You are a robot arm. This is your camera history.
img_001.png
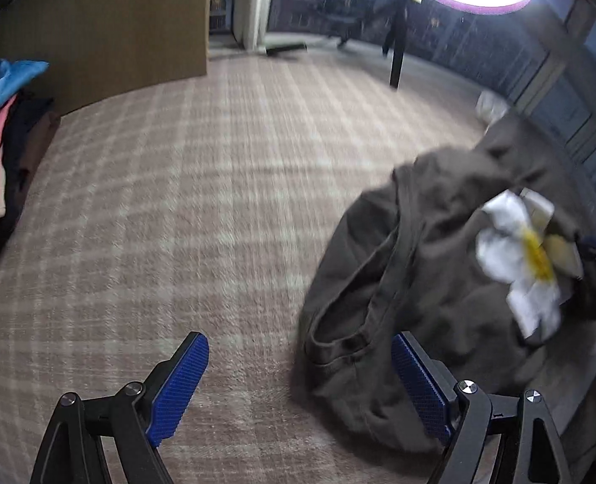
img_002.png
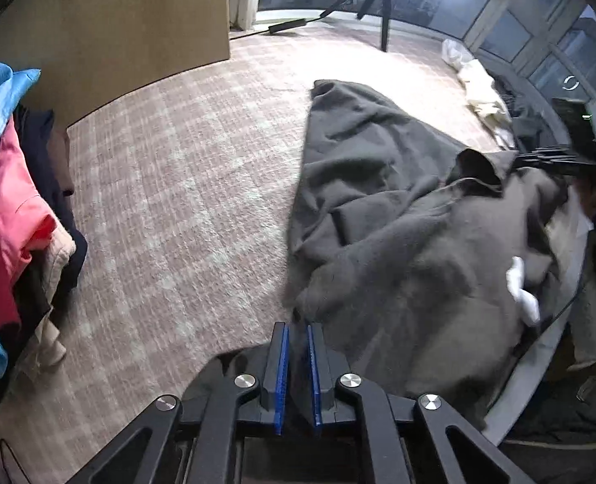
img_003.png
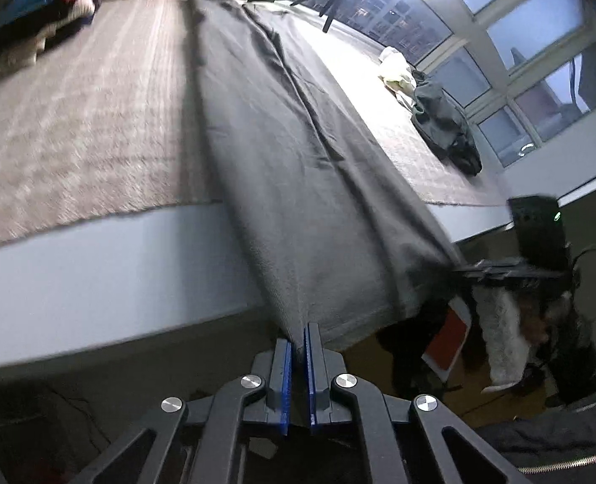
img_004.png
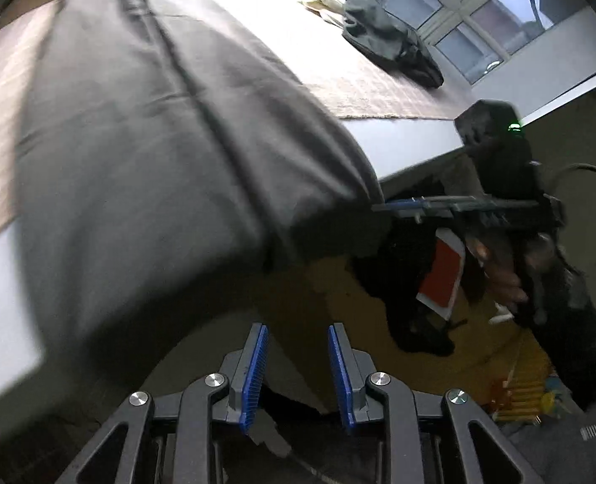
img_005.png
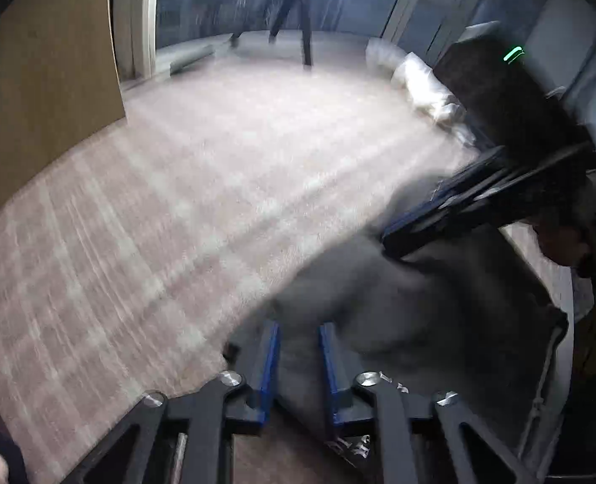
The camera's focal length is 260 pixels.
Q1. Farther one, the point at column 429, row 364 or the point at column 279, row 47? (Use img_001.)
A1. point at column 279, row 47

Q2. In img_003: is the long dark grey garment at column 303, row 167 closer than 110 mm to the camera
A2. no

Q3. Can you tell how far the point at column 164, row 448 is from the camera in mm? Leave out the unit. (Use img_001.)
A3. 109

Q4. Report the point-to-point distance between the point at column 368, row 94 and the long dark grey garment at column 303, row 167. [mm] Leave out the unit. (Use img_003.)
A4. 313

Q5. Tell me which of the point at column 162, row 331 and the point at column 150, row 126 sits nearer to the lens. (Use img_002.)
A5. point at column 162, row 331

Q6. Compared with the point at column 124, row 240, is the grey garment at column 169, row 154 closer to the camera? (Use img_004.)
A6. no

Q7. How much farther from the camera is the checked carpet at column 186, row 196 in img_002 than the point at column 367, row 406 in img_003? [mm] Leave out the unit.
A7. 168

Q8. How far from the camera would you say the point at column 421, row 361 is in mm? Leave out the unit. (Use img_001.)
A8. 81

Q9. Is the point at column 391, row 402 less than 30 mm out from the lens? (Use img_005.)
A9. no

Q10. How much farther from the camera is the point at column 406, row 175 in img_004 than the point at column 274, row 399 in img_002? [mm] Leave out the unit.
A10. 190

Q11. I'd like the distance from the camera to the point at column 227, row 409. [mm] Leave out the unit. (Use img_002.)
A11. 58

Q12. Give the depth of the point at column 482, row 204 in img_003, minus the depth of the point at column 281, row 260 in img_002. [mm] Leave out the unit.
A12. 293

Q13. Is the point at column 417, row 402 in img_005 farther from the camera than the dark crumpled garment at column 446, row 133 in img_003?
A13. no

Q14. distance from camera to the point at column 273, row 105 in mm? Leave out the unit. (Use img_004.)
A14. 171

